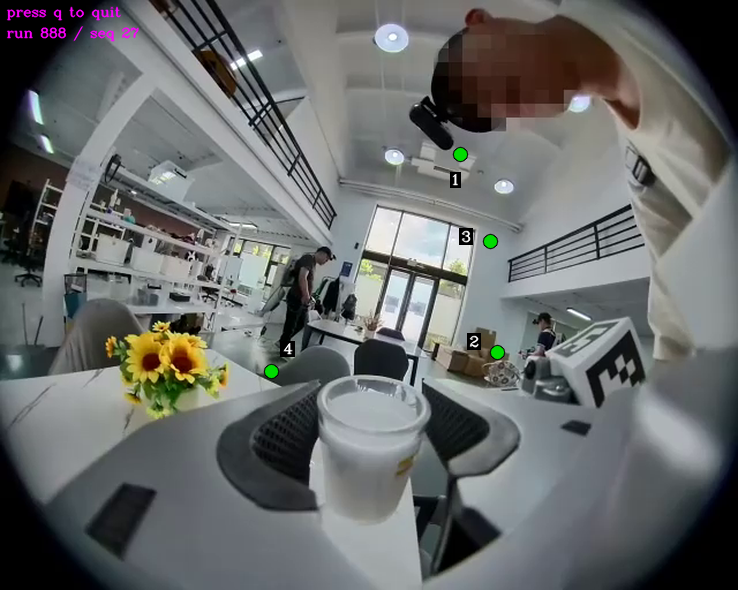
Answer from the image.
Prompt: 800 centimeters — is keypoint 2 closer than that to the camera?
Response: yes

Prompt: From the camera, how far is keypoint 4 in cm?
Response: 74

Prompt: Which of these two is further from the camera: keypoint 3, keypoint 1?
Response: keypoint 3

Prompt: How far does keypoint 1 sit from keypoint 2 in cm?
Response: 539

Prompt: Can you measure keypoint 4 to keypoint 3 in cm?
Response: 641

